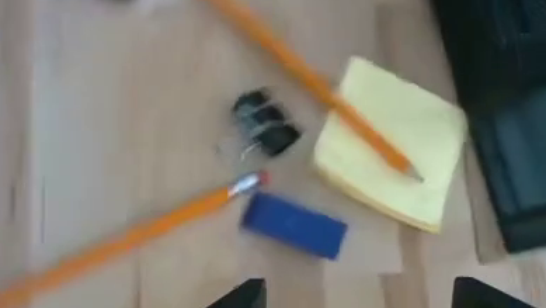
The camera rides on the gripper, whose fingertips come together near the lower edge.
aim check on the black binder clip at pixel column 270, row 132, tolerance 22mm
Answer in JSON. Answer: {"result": false}
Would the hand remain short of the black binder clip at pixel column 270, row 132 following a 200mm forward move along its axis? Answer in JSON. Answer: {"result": false}
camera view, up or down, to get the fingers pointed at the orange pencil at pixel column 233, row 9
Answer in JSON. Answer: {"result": "up"}
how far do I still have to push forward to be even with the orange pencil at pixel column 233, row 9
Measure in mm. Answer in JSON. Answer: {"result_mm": 166}
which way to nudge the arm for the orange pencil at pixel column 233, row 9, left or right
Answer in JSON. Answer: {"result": "left"}
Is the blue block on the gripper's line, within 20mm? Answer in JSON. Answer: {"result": false}
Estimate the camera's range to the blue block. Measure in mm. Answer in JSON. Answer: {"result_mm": 220}
